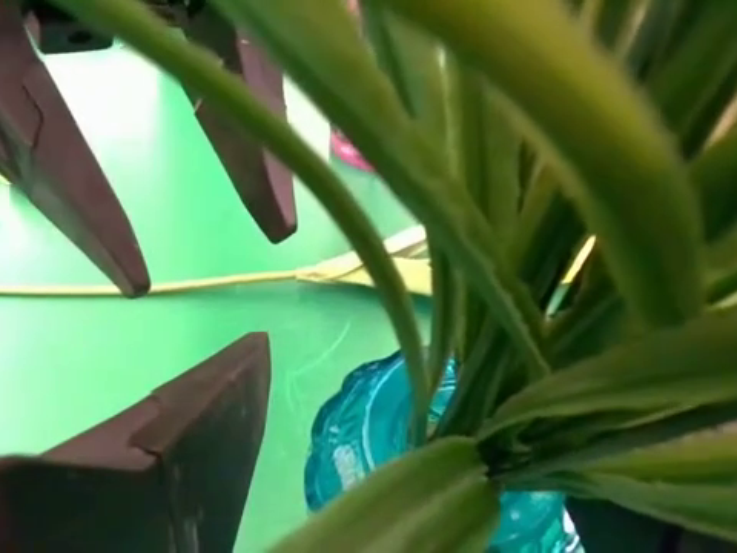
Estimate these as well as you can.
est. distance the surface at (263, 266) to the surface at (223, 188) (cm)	6.7
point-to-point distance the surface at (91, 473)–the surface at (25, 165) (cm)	10.5
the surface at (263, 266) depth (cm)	26.3
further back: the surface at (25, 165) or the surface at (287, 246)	surface at (287, 246)
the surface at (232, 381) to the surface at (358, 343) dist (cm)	16.1
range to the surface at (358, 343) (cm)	24.0
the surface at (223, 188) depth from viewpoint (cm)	29.8
